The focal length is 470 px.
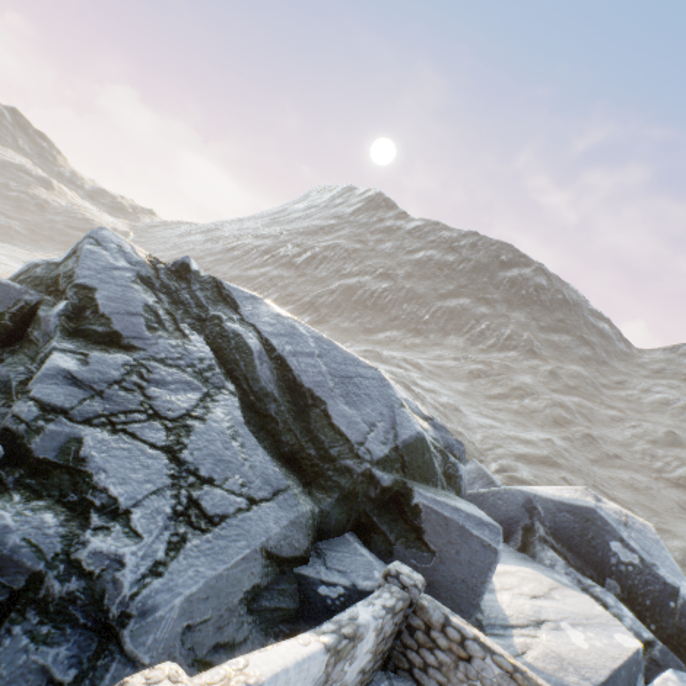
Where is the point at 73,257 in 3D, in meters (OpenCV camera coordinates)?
(-7.99, -2.52, 13.39)

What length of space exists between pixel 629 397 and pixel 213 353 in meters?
74.7

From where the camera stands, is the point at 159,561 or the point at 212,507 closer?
the point at 159,561

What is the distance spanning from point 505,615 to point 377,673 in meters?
4.30

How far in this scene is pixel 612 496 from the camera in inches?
1566

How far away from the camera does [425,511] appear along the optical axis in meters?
11.3

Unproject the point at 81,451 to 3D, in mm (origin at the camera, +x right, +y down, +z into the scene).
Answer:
(-4772, 1976, 8331)

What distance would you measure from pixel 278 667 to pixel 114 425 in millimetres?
5571

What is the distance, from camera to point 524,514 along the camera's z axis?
17.1 metres

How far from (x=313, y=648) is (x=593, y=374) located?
80160 millimetres

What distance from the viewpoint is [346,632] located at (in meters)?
6.81

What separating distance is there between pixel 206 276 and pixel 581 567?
1537 centimetres

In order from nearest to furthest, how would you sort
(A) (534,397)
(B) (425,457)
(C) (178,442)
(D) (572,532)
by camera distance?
(C) (178,442), (B) (425,457), (D) (572,532), (A) (534,397)

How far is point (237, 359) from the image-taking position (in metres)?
12.6

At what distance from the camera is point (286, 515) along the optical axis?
9.14 meters

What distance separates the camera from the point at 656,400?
70075 mm

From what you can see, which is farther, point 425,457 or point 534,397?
point 534,397

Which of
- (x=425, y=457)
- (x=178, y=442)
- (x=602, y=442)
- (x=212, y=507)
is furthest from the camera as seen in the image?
(x=602, y=442)

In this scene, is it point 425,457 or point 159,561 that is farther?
point 425,457

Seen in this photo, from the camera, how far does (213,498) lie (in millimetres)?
8633

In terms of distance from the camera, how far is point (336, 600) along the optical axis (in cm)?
989

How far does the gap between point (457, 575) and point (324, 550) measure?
125 inches

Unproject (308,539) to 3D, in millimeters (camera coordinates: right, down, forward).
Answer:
(-738, 4073, 9804)
